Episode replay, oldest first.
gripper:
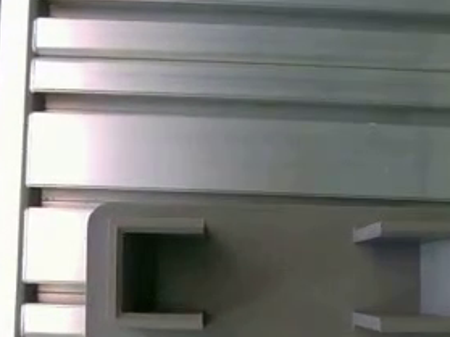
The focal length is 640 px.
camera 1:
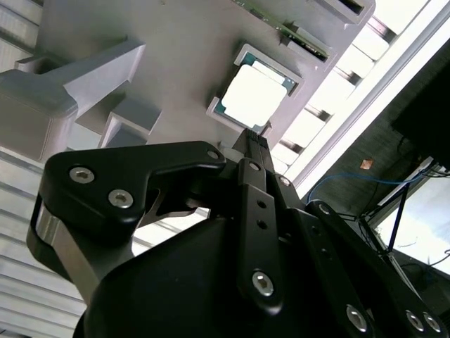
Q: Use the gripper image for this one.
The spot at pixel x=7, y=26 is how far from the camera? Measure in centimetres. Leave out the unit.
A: 27.4
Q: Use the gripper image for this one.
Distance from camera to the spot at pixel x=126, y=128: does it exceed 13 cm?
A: Yes
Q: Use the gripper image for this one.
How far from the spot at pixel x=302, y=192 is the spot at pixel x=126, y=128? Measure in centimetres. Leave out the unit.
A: 7.7
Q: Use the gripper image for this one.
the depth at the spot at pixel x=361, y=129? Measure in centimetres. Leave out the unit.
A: 27.1
